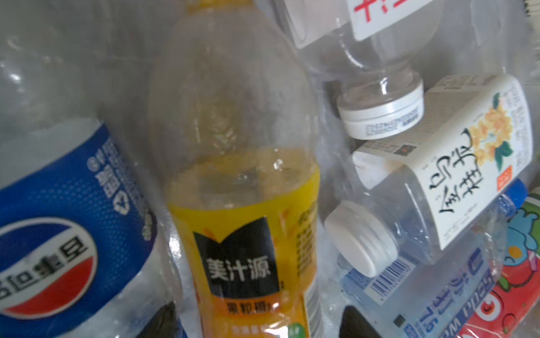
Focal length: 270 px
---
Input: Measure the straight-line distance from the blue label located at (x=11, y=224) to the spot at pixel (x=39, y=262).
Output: 1.2 cm.
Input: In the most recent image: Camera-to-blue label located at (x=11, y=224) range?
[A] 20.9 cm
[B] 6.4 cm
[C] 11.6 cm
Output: B
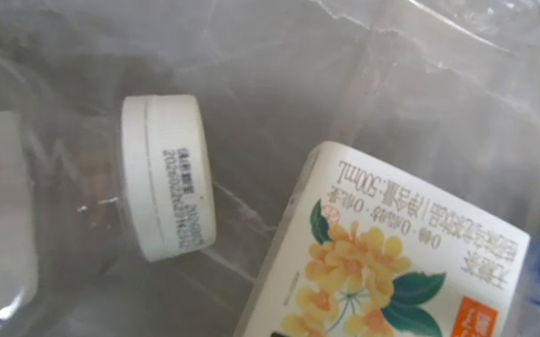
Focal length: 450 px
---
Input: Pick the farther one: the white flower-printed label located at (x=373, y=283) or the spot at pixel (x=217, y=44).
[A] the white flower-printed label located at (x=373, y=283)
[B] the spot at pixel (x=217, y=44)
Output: B
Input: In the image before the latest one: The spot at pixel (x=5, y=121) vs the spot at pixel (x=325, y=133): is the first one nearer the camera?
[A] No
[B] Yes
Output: B
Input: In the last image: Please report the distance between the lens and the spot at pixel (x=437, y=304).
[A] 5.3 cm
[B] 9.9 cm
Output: B
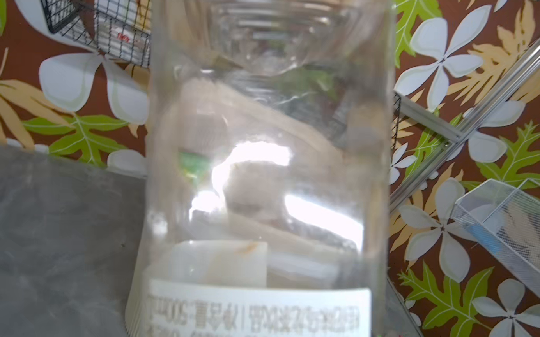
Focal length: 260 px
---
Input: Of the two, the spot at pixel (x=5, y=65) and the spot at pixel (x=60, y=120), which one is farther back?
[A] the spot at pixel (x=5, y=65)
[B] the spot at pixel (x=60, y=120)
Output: B
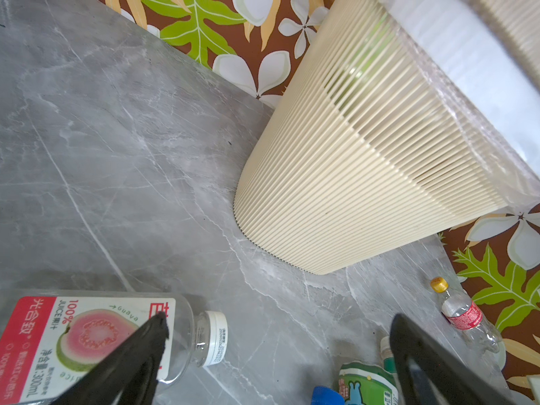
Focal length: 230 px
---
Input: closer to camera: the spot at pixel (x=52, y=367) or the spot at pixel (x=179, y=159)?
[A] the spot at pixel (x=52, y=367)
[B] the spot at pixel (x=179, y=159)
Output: A
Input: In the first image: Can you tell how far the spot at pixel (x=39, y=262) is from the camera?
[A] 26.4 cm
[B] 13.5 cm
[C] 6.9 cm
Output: C
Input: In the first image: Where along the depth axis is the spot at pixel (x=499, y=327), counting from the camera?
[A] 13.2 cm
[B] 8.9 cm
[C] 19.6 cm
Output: C
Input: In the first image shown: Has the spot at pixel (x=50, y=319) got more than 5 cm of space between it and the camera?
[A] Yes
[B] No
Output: A
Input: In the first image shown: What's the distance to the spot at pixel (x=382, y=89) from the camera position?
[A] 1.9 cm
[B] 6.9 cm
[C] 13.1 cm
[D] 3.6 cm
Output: C
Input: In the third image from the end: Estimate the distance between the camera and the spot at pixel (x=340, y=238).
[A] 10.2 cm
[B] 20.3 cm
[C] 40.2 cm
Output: A
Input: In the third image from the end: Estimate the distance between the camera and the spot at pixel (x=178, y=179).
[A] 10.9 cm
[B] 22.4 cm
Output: A
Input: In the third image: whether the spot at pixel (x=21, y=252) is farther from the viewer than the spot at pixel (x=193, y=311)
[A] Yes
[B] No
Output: A
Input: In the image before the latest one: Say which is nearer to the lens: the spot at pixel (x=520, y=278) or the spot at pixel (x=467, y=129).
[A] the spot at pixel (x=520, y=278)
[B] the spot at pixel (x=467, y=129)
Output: A
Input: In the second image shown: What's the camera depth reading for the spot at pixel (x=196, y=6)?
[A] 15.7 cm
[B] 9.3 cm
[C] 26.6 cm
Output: A
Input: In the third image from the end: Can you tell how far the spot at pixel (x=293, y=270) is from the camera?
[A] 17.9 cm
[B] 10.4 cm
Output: B
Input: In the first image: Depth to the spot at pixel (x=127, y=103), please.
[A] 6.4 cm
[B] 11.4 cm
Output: B
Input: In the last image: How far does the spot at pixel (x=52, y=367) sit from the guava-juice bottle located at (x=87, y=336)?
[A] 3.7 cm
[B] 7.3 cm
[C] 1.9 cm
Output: C
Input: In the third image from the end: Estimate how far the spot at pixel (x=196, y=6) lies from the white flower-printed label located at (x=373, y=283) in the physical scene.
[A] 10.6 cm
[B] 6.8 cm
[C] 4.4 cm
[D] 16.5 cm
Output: A
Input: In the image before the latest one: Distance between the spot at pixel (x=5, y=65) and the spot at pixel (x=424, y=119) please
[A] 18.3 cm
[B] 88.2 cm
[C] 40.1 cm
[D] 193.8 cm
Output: B
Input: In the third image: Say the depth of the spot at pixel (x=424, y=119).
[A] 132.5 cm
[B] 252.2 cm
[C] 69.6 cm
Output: C
